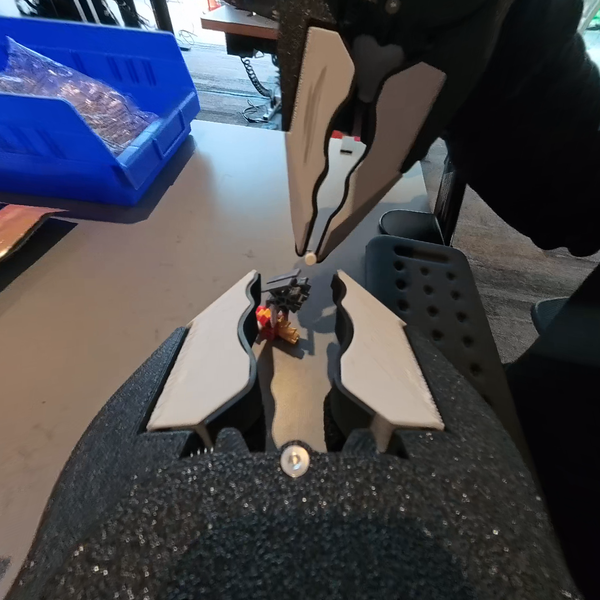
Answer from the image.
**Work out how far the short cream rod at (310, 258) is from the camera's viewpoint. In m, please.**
Around 0.152 m.

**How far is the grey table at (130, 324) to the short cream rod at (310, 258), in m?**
Around 0.157 m, point to point.

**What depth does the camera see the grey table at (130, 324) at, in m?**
It's about 0.202 m away.

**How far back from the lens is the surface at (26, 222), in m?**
About 0.224 m.

